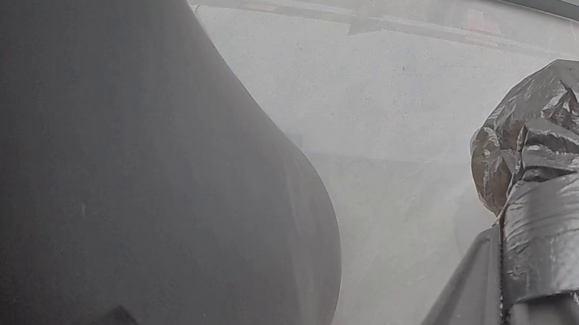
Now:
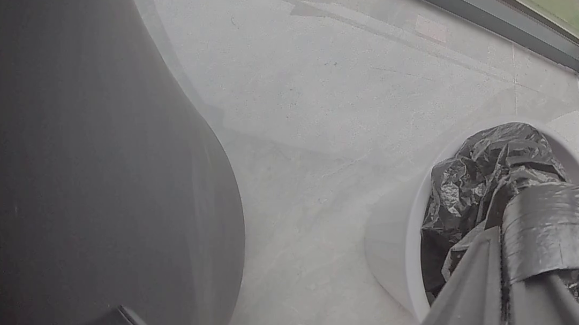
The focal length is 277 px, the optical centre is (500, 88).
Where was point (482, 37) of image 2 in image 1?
[539, 20]
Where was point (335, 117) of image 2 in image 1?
[411, 119]
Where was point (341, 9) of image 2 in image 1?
[398, 17]
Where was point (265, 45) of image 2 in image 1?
[334, 63]
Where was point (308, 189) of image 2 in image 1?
[396, 190]
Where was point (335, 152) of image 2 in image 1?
[417, 152]
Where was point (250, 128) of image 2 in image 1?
[332, 141]
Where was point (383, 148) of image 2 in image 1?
[462, 142]
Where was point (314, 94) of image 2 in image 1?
[388, 100]
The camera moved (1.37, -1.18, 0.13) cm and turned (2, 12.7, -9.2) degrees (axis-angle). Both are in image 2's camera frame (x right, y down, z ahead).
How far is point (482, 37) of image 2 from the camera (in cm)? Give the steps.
In image 1: (539, 20)
Lens distortion: small
Without the rotation = (539, 20) rotated by (-2, -12.7, 9.2) degrees = (487, 33)
Parallax in x = 487 - 482 = 5 px, too small to triangulate
Estimated depth: about 64.4 cm
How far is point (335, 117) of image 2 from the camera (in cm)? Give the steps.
In image 1: (411, 119)
Lens distortion: too large to triangulate
Estimated depth: about 37.6 cm
